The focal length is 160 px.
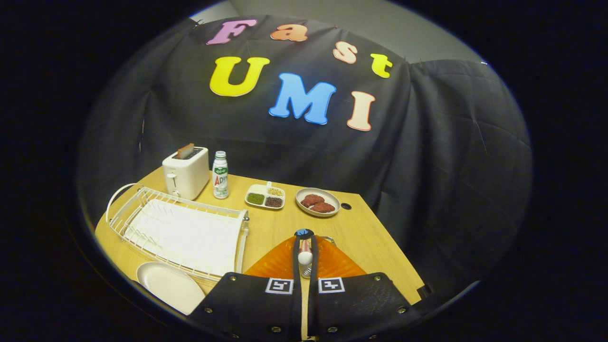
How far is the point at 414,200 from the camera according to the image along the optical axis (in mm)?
806

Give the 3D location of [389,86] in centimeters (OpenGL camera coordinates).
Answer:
(58.4, 74.3, -81.4)

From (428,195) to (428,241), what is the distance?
0.324 meters

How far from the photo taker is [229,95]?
0.659 meters

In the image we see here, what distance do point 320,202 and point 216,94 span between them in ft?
2.805

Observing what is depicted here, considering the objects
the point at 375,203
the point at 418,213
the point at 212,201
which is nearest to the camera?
the point at 212,201

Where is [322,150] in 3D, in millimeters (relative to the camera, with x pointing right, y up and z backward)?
(88, 184, -910)

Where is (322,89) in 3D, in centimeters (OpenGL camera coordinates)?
(8.6, 58.7, -76.5)

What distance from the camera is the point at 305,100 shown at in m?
0.776

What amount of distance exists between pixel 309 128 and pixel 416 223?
3.065ft

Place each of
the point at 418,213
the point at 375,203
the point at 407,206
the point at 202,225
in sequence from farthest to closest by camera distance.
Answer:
the point at 375,203
the point at 407,206
the point at 418,213
the point at 202,225

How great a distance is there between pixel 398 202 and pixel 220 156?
104.7cm

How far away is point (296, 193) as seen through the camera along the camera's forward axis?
0.642 meters

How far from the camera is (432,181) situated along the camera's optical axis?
710mm

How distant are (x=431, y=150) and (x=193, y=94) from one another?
145.8cm

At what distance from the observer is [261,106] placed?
0.736 meters

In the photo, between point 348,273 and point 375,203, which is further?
point 375,203

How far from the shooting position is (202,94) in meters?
0.599

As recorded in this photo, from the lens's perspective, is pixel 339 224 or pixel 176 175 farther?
pixel 339 224

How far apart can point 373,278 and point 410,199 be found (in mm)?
999

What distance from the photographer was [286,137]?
2.746 feet

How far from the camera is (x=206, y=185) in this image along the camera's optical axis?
22.21 inches
